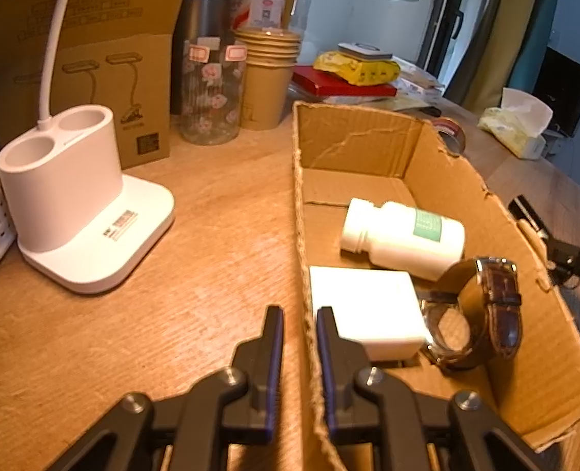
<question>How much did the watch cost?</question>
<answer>The photo doesn't show its price, so I can't tell.</answer>
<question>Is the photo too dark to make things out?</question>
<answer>No, it's well lit.</answer>
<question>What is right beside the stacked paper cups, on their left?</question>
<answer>A clear container with a floral pattern stands next to them.</answer>
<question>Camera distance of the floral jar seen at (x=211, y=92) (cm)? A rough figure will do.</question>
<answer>26</answer>
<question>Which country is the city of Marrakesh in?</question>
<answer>Marrakesh is in Morocco.</answer>
